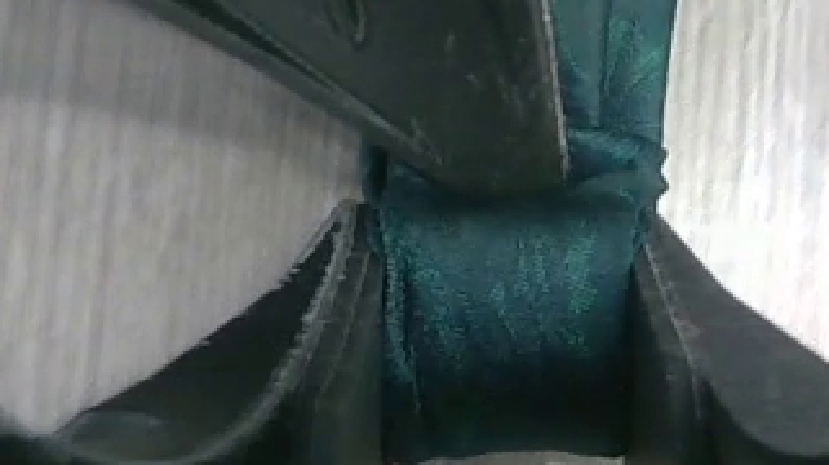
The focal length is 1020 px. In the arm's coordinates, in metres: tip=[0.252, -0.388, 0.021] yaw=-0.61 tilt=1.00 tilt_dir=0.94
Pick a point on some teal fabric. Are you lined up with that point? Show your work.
Teal fabric: at (507, 290)
Going straight down, the gripper lands at: (506, 233)
Error right in the picture ≈ 0.000 m
Error up in the picture ≈ -0.007 m
Picture right, in the arm's axes = (cos(yaw), sin(yaw)) = (cos(-0.61), sin(-0.61)) = (0.820, -0.573)
Picture up, in the arm's axes = (-sin(yaw), cos(yaw)) = (0.573, 0.820)
Move = error right · picture right + error up · picture up = 0.000 · (0.820, -0.573) + (-0.007) · (0.573, 0.820) = (-0.004, -0.006) m
New position = tip + move = (0.252, -0.388) + (-0.004, -0.006) = (0.248, -0.394) m
Distance to move = √((-0.004)² + (-0.006)²) = 0.007 m
Lined up (within 0.02 m)? 0.007 < 0.02, so yes
